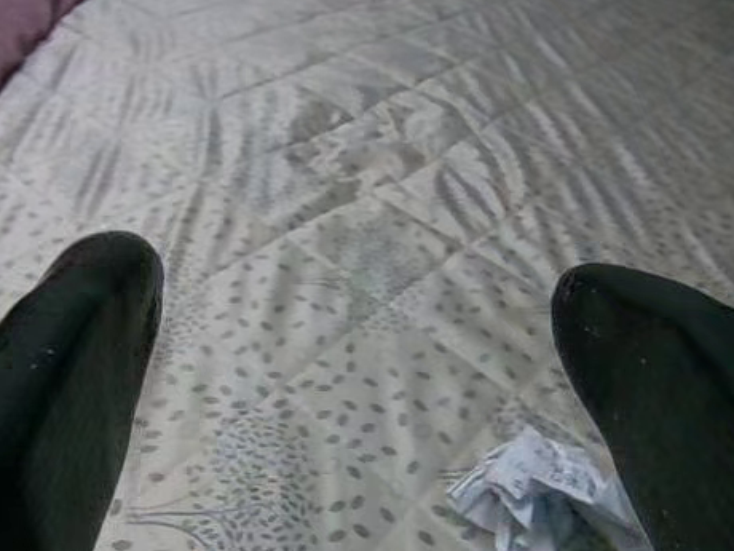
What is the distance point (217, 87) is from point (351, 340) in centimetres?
33.6

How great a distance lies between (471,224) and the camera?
0.51 m

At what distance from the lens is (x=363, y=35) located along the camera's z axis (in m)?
0.75

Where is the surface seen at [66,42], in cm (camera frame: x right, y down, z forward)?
(-31.0, -24.0, 63.8)

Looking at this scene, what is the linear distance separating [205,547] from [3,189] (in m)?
0.31

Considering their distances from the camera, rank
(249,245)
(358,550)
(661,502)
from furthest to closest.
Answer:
(249,245) > (358,550) > (661,502)

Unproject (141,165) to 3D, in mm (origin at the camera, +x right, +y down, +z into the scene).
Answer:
(-179, -87, 502)

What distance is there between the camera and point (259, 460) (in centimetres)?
33.0

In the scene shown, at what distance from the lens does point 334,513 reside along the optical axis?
12.47 inches

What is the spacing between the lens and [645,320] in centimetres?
8.1

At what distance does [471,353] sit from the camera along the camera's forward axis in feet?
1.33

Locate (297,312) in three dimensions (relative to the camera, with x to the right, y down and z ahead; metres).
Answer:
(-0.044, 0.023, 0.411)

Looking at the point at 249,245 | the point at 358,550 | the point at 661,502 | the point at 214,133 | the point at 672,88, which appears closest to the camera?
the point at 661,502

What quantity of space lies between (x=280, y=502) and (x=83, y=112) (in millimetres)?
399

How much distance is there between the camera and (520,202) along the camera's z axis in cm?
54.1

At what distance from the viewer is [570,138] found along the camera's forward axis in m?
0.64

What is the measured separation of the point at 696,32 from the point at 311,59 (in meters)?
0.60

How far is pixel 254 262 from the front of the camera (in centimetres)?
43.8

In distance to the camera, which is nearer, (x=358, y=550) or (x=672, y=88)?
(x=358, y=550)

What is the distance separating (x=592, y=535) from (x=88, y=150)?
0.44 m

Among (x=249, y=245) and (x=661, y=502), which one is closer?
(x=661, y=502)

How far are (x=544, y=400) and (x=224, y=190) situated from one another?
273 mm

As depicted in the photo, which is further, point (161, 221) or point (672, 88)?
point (672, 88)
